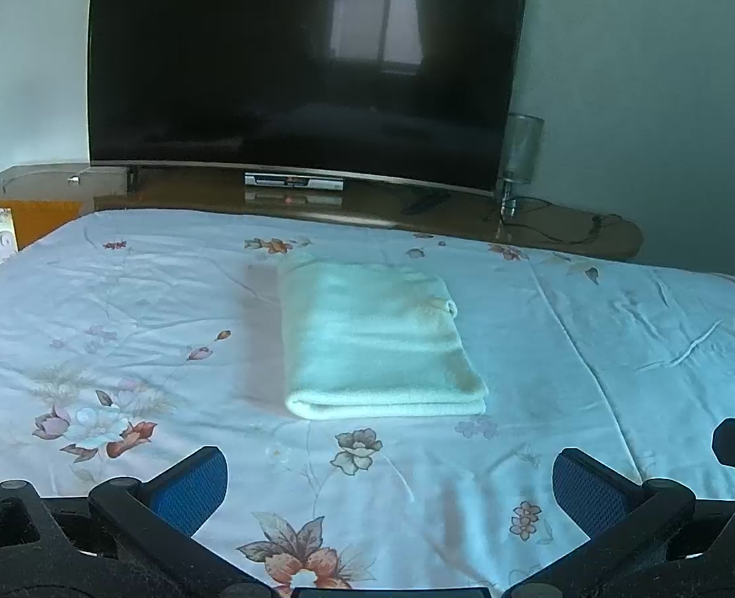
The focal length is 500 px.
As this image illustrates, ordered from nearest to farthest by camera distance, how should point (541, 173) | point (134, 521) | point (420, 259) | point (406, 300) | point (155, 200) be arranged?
1. point (134, 521)
2. point (406, 300)
3. point (420, 259)
4. point (155, 200)
5. point (541, 173)

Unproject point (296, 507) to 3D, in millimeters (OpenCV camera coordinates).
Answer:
(-52, 148, 337)

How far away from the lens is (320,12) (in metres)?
1.08

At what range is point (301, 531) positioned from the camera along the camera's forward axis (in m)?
0.32

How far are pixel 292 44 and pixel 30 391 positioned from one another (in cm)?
103.0

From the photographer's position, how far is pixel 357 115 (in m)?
1.20

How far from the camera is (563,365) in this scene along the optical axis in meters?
0.53

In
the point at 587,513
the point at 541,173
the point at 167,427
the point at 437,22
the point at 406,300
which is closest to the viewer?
the point at 587,513

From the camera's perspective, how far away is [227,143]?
126.1 cm

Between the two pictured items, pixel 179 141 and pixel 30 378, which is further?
pixel 179 141

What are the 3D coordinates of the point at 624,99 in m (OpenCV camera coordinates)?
(0.773, -0.623, 1.302)

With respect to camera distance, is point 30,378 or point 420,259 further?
point 420,259

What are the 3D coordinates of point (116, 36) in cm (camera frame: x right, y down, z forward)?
(-69.8, -73.8, 113.0)

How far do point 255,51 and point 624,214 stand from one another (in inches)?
47.29

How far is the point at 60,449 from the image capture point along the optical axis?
0.35 metres

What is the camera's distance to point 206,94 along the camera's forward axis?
1.20 metres

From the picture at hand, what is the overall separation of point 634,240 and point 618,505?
1364 millimetres

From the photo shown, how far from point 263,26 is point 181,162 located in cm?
43.4

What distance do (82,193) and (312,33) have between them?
2.498 feet

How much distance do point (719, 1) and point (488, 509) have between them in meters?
1.69

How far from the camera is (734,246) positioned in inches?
56.14

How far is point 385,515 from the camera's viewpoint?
336 millimetres

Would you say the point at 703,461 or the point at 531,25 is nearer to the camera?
the point at 703,461
